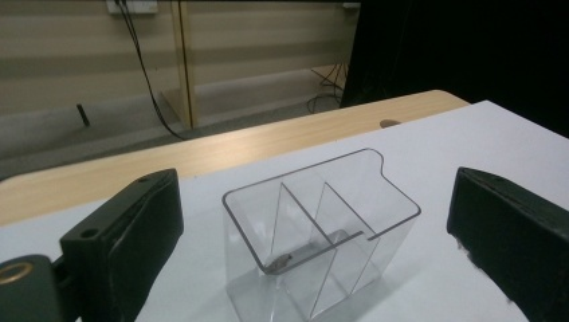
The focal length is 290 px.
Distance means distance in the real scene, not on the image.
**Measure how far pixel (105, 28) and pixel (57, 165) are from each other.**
Somewhere around 65.7 cm.

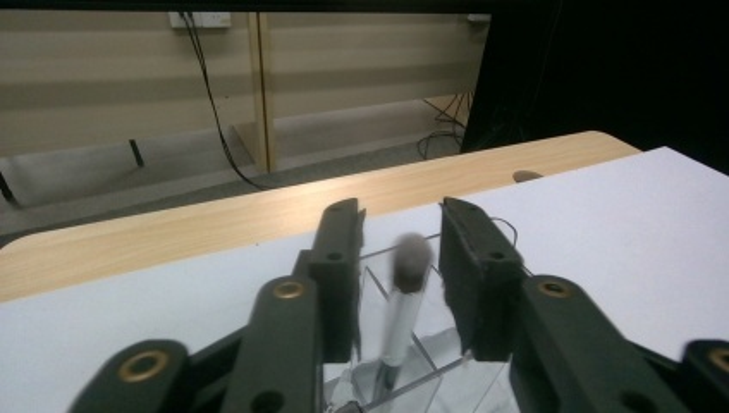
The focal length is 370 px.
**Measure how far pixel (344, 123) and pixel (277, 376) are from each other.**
Somewhere around 205.5 cm.

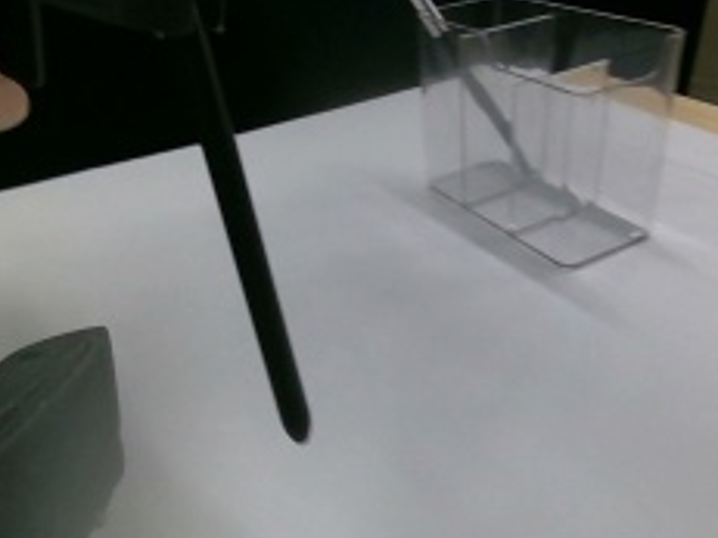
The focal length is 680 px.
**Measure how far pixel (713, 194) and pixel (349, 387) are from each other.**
Somewhere around 24.0 cm.

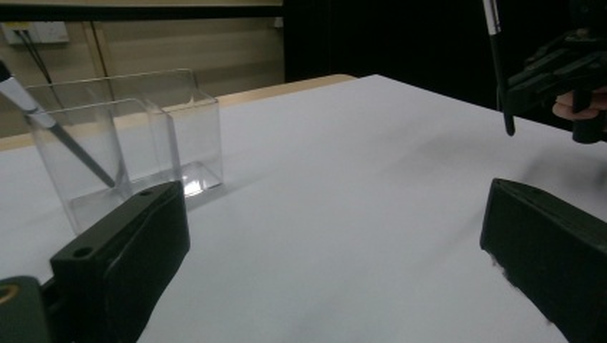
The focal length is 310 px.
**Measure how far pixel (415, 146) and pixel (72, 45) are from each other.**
Somewhere around 136.6 cm.

